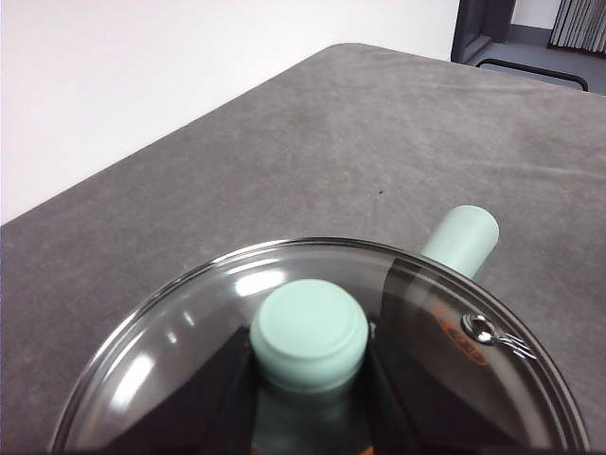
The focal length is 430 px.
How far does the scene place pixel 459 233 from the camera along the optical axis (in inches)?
9.18

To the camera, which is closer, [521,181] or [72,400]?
[72,400]

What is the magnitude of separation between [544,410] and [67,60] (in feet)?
1.57

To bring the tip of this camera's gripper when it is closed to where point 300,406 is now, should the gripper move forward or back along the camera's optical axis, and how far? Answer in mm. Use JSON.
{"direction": "back", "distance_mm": 18}

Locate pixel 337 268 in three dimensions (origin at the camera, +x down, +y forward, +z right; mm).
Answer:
(19, 199, 13)

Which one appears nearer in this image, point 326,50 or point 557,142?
point 557,142

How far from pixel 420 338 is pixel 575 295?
0.24 m

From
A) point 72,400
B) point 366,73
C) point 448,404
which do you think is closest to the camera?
point 448,404

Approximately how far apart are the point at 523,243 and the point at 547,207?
0.07 metres

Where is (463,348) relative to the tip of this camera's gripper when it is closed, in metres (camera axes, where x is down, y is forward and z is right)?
(0.018, 0.048, 0.060)

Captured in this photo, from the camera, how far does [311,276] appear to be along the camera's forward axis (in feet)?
0.66

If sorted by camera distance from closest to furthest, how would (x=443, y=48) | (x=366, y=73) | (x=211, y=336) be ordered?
(x=211, y=336)
(x=366, y=73)
(x=443, y=48)

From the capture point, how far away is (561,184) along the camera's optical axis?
0.46 meters

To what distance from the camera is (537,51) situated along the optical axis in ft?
9.04

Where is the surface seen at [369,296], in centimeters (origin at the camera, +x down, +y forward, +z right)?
(3.1, 19.6, 2.7)

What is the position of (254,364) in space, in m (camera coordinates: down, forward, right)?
(0.031, 0.099, -0.013)

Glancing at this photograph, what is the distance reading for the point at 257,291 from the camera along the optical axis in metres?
0.20

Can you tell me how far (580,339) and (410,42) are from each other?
35.04 inches

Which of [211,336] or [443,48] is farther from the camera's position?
[443,48]

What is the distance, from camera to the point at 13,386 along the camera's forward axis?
0.991ft

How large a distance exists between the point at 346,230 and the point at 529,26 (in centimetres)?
308.5

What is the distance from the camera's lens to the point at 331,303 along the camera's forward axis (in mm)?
112

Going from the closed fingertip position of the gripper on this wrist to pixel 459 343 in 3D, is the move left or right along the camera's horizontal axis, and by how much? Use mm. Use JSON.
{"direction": "right", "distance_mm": 59}

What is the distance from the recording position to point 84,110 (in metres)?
0.46

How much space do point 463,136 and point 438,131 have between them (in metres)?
0.03

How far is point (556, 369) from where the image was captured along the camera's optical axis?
0.477 feet

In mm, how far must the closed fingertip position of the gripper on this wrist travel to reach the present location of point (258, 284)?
78
